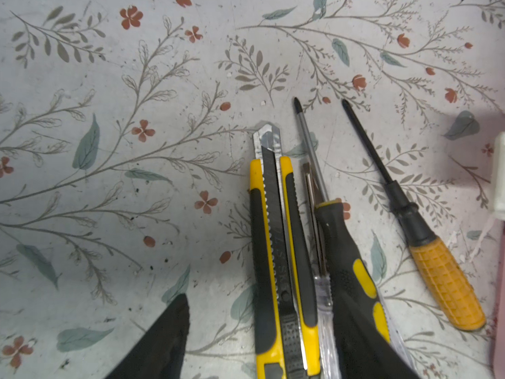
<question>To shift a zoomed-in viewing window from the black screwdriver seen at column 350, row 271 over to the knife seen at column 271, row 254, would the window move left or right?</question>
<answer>left</answer>
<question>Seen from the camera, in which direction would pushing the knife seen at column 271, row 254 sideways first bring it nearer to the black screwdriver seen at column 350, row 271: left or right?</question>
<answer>right</answer>
